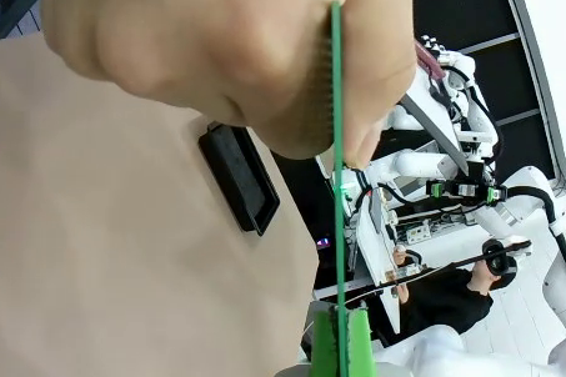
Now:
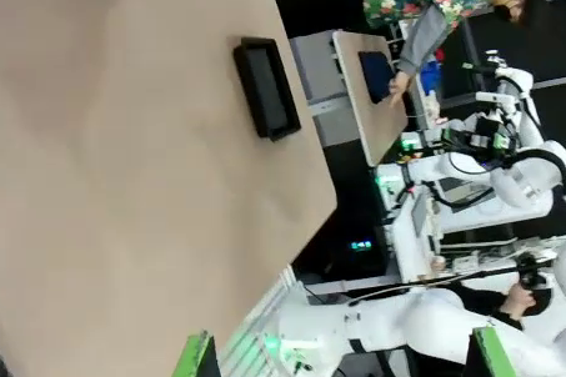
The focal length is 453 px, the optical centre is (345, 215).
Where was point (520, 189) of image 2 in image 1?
[502, 219]
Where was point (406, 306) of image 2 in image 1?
[411, 355]
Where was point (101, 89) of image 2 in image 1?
[85, 277]
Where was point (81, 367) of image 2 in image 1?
out of view
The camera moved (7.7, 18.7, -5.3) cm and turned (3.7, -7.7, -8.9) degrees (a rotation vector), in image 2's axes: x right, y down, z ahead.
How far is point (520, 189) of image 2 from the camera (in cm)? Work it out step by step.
Same point in image 1: (502, 219)
Lens distortion: too large to triangulate
Depth ≈ 94.0 cm
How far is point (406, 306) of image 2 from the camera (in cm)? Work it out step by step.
Same point in image 1: (411, 355)
Lens distortion: too large to triangulate
Depth ≈ 90.3 cm
